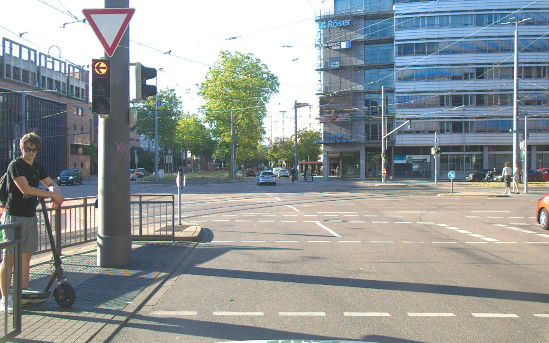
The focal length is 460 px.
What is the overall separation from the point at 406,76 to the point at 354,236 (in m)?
53.2

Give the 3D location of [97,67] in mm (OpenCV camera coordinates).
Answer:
(-2755, -1477, 7027)

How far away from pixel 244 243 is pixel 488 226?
7.44 metres

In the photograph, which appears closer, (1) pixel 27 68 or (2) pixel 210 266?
(2) pixel 210 266

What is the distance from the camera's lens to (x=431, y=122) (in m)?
59.8

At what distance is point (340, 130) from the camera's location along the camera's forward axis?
6280 centimetres

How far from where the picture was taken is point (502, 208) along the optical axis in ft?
60.6

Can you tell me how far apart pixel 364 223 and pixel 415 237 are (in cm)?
295

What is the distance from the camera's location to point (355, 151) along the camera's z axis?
224 ft

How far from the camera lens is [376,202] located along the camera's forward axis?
69.3 ft

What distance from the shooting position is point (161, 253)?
851 cm

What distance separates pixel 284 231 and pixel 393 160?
53496 mm

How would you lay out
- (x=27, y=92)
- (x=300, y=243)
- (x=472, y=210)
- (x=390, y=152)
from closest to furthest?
(x=300, y=243) → (x=472, y=210) → (x=390, y=152) → (x=27, y=92)

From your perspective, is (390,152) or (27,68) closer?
(390,152)

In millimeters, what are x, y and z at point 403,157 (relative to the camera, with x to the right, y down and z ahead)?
(16878, -1457, 62564)

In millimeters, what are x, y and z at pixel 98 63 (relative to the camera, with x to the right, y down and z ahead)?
(-2717, -1517, 6963)

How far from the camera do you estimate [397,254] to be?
861 centimetres

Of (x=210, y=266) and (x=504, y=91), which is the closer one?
(x=210, y=266)

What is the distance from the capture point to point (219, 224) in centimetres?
1324

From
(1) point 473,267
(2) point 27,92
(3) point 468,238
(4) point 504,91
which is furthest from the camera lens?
(2) point 27,92

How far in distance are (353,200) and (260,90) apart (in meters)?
46.3

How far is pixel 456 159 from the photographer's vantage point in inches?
2557

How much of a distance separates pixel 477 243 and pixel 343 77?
183 ft
